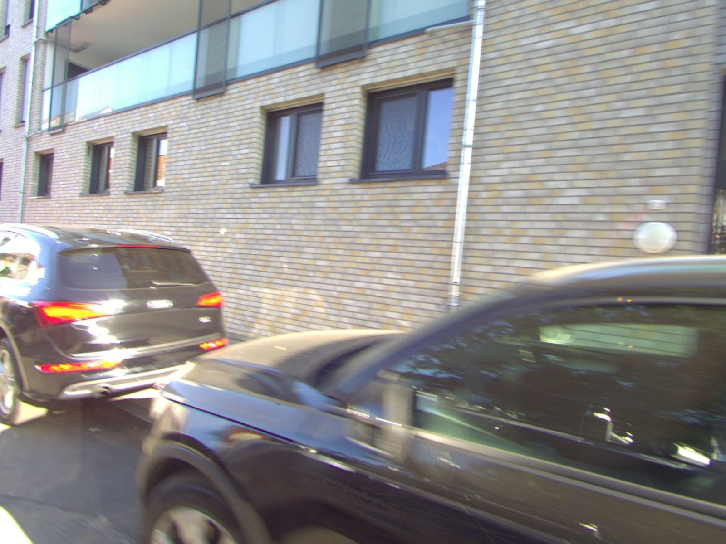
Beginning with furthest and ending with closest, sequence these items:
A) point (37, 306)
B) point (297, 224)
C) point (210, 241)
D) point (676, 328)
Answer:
point (210, 241) → point (297, 224) → point (37, 306) → point (676, 328)

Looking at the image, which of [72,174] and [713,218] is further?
[72,174]

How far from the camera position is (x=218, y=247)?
25.3 ft

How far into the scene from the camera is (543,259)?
471 cm

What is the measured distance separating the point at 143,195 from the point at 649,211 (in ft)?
28.7

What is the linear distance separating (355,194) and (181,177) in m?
4.11

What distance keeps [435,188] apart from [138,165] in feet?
23.8

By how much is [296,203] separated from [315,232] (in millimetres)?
579

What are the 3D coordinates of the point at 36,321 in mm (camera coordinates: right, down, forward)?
(-2518, 365, 3383)

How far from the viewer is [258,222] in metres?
7.17

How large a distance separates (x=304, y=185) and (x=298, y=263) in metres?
1.10

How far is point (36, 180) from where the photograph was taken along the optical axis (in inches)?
497

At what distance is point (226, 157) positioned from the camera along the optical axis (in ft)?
25.3

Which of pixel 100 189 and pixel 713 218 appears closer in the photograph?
pixel 713 218

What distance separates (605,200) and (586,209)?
174 mm

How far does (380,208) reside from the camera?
231 inches

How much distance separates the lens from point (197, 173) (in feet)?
26.8

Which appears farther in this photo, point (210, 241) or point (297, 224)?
point (210, 241)

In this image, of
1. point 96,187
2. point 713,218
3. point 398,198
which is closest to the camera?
point 713,218

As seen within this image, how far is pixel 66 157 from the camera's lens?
11296mm

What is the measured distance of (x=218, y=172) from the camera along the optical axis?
25.6 feet

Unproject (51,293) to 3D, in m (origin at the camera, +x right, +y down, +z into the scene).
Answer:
(-2.41, 0.16, 3.39)

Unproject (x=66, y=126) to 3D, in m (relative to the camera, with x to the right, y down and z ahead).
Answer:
(-7.61, -3.59, 11.39)
